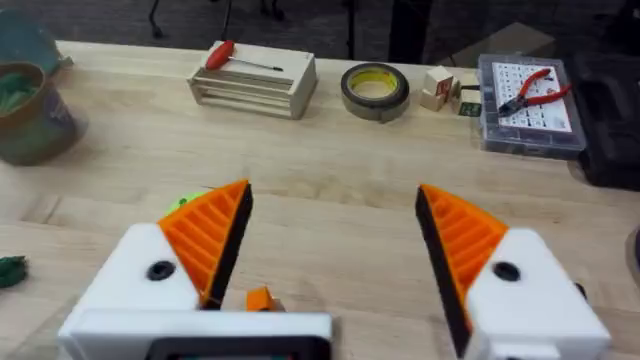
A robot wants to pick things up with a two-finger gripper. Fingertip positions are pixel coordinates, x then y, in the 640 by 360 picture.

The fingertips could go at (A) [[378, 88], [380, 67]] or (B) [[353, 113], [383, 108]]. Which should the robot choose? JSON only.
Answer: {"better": "A", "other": "too_narrow"}

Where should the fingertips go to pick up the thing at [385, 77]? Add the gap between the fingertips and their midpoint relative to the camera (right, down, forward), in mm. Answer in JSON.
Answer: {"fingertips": [[371, 88], [415, 83]], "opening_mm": 76, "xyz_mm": [118, -150, 622]}

